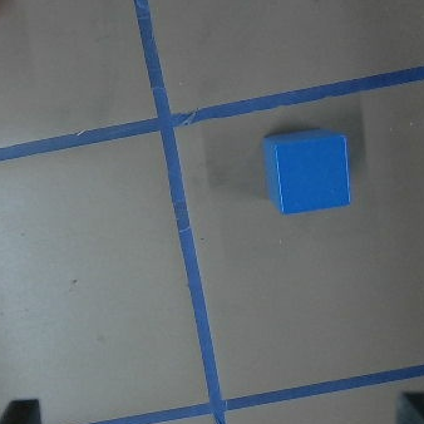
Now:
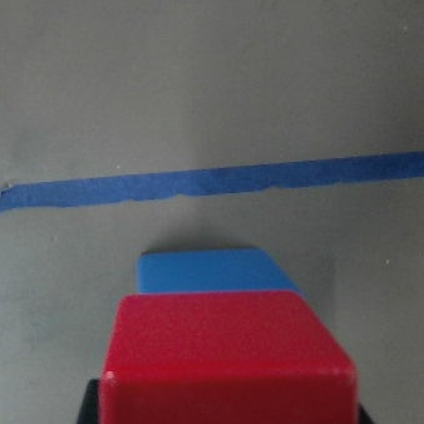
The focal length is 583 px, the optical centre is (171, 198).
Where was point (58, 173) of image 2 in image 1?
[221, 101]
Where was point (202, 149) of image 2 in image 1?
[290, 81]
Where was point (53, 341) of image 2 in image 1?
[224, 186]
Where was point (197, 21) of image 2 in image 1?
[282, 19]
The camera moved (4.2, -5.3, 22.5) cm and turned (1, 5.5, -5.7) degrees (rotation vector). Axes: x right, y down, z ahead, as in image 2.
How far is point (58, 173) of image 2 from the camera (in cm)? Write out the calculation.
In image 1: (221, 101)
Lens distortion: small
Corrected for the turn = (221, 101) rotated by (-1, -5.5, 5.7) degrees = (174, 114)
Parallax in x = 174 − 58 = 116 px
Pixels from centre = 174 − 171 = 3 px
Depth = (focal length × move right − pixels from centre × move ahead) ÷ parallax = (583 × 4.2 − 3 × 22.5) ÷ 116 = (2448.6 − 67.5) ÷ 116 = 2381.1 ÷ 116 = 20.5 cm
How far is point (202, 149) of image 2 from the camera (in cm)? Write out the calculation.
In image 1: (290, 81)
Lens distortion: small
Corrected for the turn = (290, 81) rotated by (-1, -5.5, 5.7) degrees = (243, 103)
Parallax in y = 103 − 149 = -46 px
Pixels from centre = 103 − 198 = -95 px
Depth = (focal length × move down − pixels from centre × move ahead) ÷ parallax = (583 × (-5.3) − (-95) × 22.5) ÷ (-46) = (-3089.9 − (-2137.5)) ÷ (-46) = -952.4 ÷ (-46) = 20.7 cm
